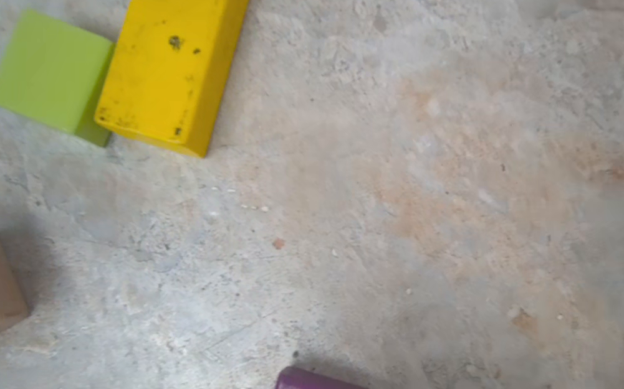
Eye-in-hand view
### Give me the depth of the point at (379,43). In millimetres, please. Roughly is fine. Tell me briefly.
About 153 millimeters.

### For this image, determine the depth of the point at (578,189). In millimetres, please. Roughly is fine. Tell me briefly.
130 millimeters from the camera.

### How far away does the point at (595,356) sit from the point where this was shot, in millimetres? Roughly is fine. Tell me briefly.
120 millimeters from the camera.

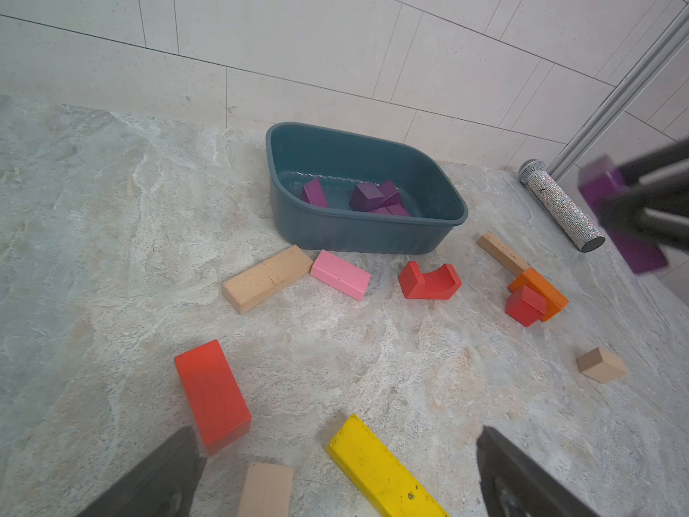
### Give me the depth of the point at (321,122). In millimetres, please. Roughly is fine. Tell me briefly.
About 515 millimeters.

### For this image, determine the depth of the point at (10,313). In millimetres, please. Roughly is fine. Tell me briefly.
205 millimeters from the camera.

### How far away does the point at (376,417) sit from the point where this was shot, in millimetres? Roughly is fine. Tell me briefly.
238 millimeters from the camera.

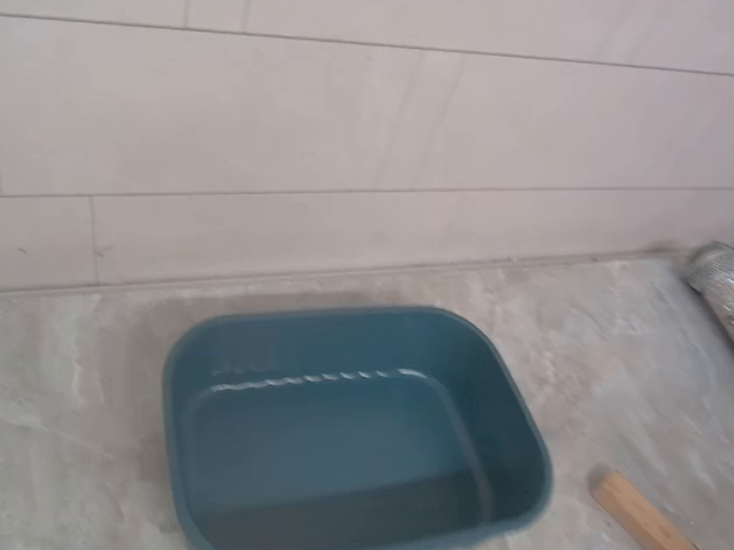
### Give me the depth of the point at (435,140). In millimetres, please. Roughly is fine. Tell me briefly.
About 514 millimeters.

### For this image, determine the depth of the point at (352,133). In millimetres, please. Roughly is fine. Tell me briefly.
480 millimeters from the camera.

### How far away does the point at (189,151) sit from the point where this was shot, in millimetres? Roughly is fine. Tell me briefly.
433 millimeters from the camera.

